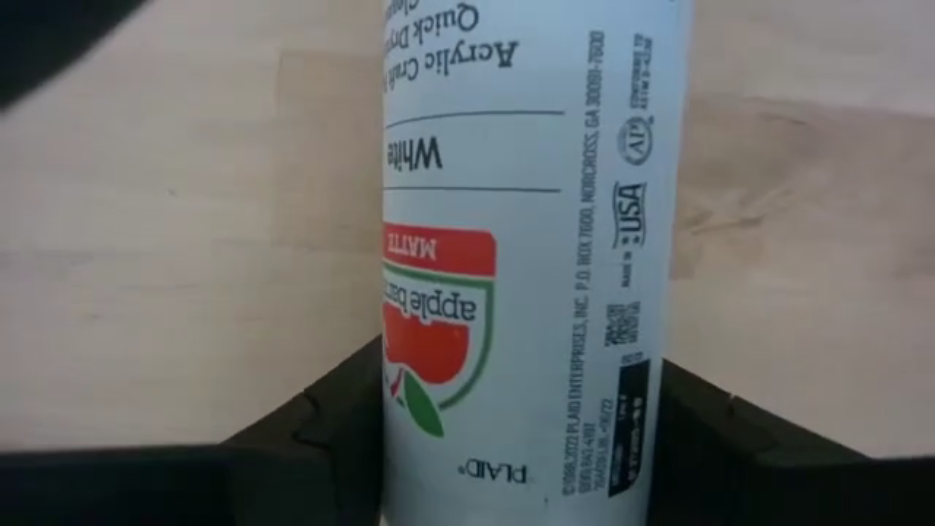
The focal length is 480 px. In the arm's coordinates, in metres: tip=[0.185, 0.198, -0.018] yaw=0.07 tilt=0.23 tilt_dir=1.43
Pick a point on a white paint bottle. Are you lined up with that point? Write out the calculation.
White paint bottle: pixel (528, 250)
Spot straight below the gripper: (514, 350)
Gap right in the picture: about -0.004 m
Gap up in the picture: about 0.026 m
Picture right, in the arm's axes = (cos(yaw), sin(yaw)) = (cos(0.07), sin(0.07)) = (0.998, 0.070)
Picture up, in the arm's axes = (-sin(yaw), cos(yaw)) = (-0.070, 0.998)
Move = gap right * picture right + gap up * picture up = -0.004 * (0.998, 0.070) + 0.026 * (-0.070, 0.998) = (-0.006, 0.026) m
New position = tip + move = (0.185, 0.198) + (-0.006, 0.026) = (0.179, 0.224) m
Distance to move = sqrt((-0.006)^2 + 0.026^2) = 0.027 m
Lined up (within 0.02 m)? 0.027 >= 0.02, so no
